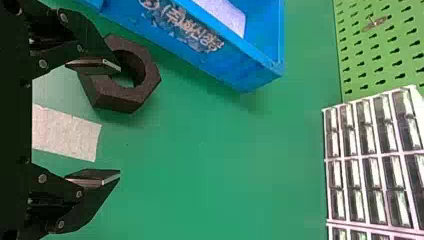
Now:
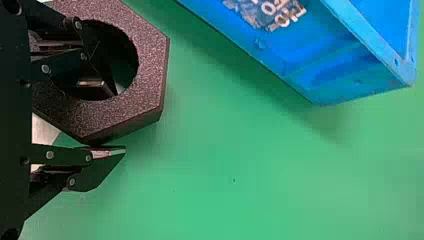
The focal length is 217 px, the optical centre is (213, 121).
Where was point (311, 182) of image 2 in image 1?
[245, 139]
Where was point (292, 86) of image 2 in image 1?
[225, 83]
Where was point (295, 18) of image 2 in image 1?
[219, 46]
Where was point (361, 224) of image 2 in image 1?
[278, 160]
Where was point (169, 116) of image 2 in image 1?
[158, 110]
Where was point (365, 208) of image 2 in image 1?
[279, 150]
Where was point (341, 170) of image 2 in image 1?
[262, 130]
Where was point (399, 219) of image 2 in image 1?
[300, 155]
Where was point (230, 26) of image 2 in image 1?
[183, 52]
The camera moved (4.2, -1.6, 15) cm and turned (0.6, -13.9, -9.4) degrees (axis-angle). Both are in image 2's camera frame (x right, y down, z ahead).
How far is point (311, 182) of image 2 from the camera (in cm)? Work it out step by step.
In image 1: (245, 139)
Lens distortion: small
Without the rotation = (245, 139) rotated by (-0.6, 13.9, 9.4) degrees = (298, 152)
Shift in y = 152 - 182 = -30 px
Pixels from centre = 152 - 121 = 31 px
Depth = (focal length × move down - pixels from centre × move ahead) / shift = (217 × (-1.6) - 31 × 15) / (-30) = (-347.2 - 465) / (-30) = -812.2 / (-30) = 27.1 cm
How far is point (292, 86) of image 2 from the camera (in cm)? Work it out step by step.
In image 1: (225, 83)
Lens distortion: small
Without the rotation = (225, 83) rotated by (-0.6, 13.9, 9.4) degrees = (286, 91)
Shift in x = 286 - 292 = -6 px, too small to triangulate
Depth ≈ 26.9 cm
